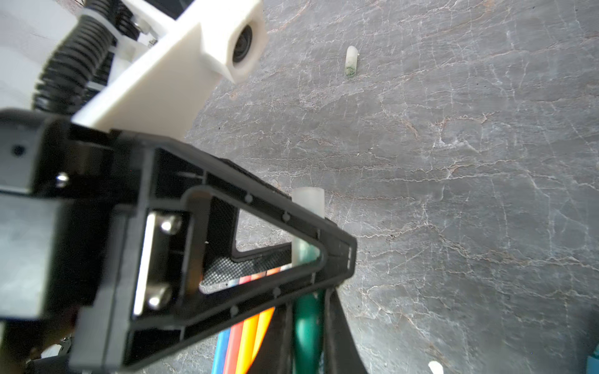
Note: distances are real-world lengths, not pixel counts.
Point (260, 160) lies at a distance from point (446, 253) of about 24 cm.
The segment joining point (127, 328) and point (138, 16) has a length of 11 cm.
Checking point (138, 16) against point (446, 253), the farther from the camera turns out to be point (446, 253).
The depth of point (127, 328) is 6 cm.
Looking through the camera, point (287, 275) is about 8 cm away.
Between point (284, 311) and point (204, 180), the distance is 5 cm.
The depth of point (284, 311) is 8 cm.
From where the picture was taken, point (204, 180) is about 7 cm away.
